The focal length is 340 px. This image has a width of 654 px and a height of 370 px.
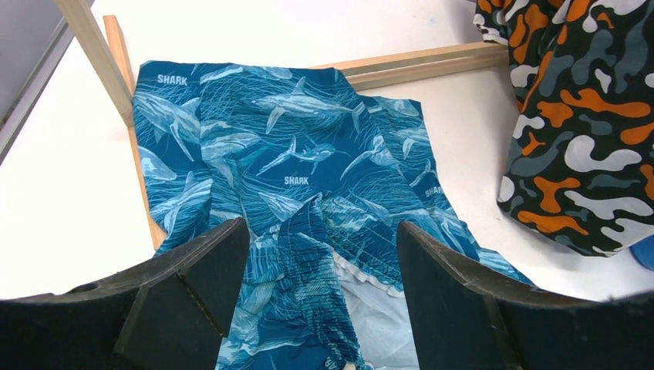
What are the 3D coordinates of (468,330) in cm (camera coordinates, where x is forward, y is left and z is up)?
(6.9, -2.8, -2.9)

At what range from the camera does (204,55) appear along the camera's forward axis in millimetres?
390

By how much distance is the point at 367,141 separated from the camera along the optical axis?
0.378 metres

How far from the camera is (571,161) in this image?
0.326 metres

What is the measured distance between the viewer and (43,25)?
0.369m

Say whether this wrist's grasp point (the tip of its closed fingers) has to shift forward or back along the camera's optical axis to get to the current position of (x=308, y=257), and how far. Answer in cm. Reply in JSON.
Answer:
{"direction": "forward", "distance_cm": 10.3}

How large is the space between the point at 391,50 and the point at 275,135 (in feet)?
0.747

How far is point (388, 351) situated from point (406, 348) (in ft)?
0.056

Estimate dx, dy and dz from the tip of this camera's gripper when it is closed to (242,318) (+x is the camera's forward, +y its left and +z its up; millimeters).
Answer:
(95, 61, -79)

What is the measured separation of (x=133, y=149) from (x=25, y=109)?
131mm

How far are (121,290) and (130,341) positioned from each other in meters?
0.010

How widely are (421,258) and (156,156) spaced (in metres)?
0.261

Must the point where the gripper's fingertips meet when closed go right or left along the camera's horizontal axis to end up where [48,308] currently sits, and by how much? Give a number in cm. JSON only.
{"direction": "left", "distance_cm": 3.6}

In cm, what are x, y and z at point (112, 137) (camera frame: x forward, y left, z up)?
(32.4, 21.4, 5.0)

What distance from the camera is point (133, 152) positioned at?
0.983 ft

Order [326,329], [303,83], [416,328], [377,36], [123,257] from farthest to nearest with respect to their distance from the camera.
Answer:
[377,36] > [303,83] > [123,257] > [326,329] > [416,328]

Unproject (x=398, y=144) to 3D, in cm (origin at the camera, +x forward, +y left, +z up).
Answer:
(39.6, -7.9, 5.2)

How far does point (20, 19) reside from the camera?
1.122ft

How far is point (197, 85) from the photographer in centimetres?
30.9

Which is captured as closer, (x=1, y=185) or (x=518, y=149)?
(x=1, y=185)

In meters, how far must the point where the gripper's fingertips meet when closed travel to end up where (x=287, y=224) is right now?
0.130

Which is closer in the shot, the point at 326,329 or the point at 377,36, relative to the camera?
the point at 326,329

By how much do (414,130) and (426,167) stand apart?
53 mm

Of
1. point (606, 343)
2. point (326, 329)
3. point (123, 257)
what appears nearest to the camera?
point (606, 343)

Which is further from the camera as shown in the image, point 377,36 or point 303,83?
point 377,36

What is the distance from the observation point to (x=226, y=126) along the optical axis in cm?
32.7

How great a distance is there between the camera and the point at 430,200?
354 mm
